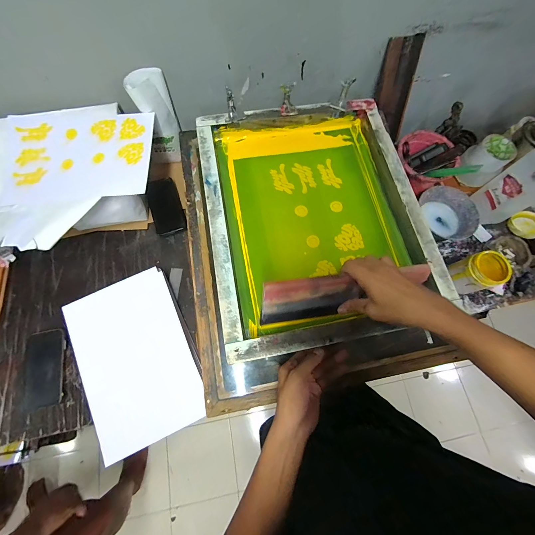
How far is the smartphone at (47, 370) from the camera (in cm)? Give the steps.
Opposite edges: (47, 330), (43, 407)
Physical size across the view ~ 17.3 cm
Apparent size = sqrt((47 - 43)**2 + (407 - 330)**2) = 77 px
Focal length ~ 260 px
Depth = focal length * physical size / apparent size = 260 * 17.3 / 77 = 58.4 cm
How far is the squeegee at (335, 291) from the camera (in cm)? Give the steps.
Opposite edges: (261, 303), (423, 283)
Physical size across the view ~ 26.2 cm
Apparent size = sqrt((423 - 261)**2 + (303 - 283)**2) = 163 px
Depth = focal length * physical size / apparent size = 260 * 26.2 / 163 = 41.8 cm
